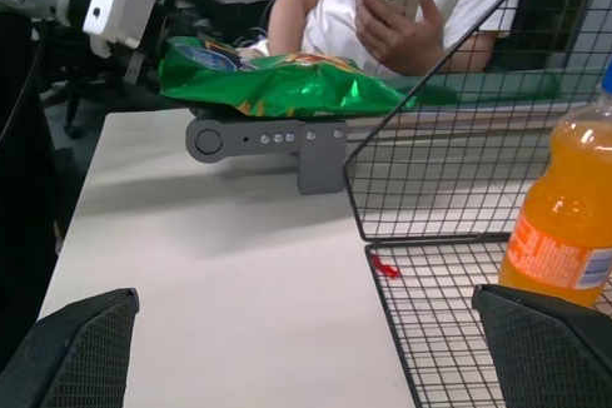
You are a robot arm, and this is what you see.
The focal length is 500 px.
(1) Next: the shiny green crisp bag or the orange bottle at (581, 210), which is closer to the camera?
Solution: It looks like the orange bottle is nearer.
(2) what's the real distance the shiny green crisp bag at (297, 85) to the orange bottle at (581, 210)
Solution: Somewhere around 0.221 metres.
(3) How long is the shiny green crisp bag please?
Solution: My estimate is 0.195 metres.
